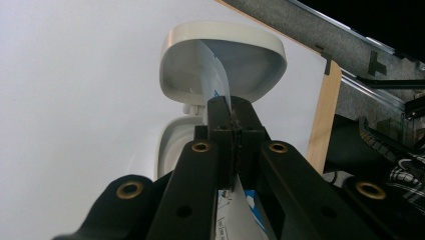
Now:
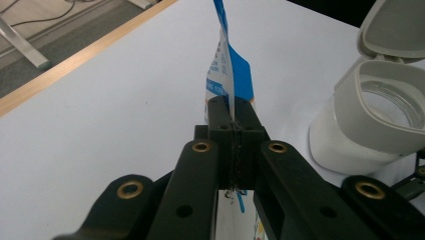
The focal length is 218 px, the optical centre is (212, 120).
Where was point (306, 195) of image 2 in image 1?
on the gripper
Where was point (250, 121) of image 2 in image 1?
on the gripper
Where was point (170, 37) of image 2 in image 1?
out of view
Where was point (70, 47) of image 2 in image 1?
out of view
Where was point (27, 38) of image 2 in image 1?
out of view
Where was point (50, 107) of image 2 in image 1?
out of view
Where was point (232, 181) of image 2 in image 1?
on the gripper
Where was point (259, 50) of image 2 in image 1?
[103, 53]
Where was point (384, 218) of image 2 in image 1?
on the gripper
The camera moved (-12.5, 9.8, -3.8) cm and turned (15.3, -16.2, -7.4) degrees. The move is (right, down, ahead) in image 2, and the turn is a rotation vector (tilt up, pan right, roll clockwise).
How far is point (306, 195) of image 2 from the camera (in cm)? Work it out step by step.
In image 1: it moves with the camera, so can't triangulate
Depth by eye ≈ 5.7 cm
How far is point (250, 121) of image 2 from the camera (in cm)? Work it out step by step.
In image 1: it moves with the camera, so can't triangulate
Depth by eye ≈ 9.6 cm
